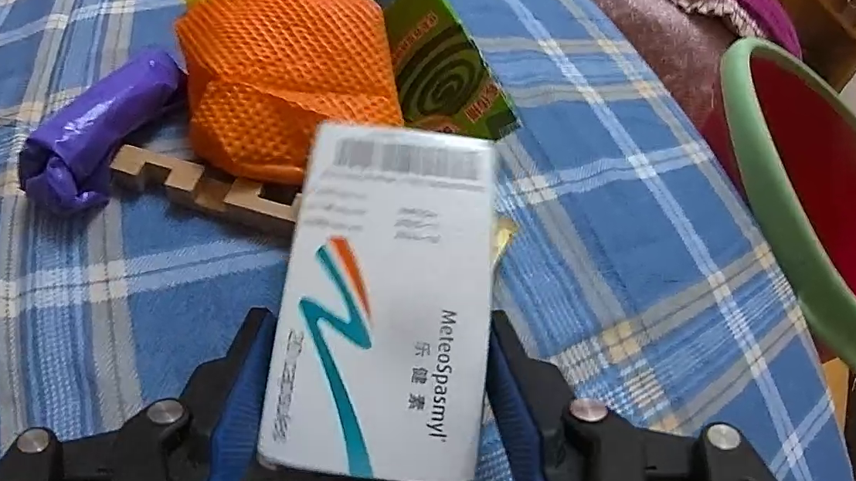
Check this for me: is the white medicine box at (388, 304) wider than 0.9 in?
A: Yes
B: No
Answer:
A
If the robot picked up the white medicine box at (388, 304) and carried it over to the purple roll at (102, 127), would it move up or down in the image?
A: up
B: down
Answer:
A
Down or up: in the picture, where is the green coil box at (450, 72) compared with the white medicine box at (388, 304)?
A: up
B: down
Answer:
A
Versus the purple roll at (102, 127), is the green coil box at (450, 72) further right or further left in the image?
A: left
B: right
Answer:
B
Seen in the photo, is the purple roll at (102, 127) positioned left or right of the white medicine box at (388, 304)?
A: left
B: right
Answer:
A
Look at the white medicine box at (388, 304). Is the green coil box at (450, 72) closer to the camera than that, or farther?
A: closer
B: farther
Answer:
B
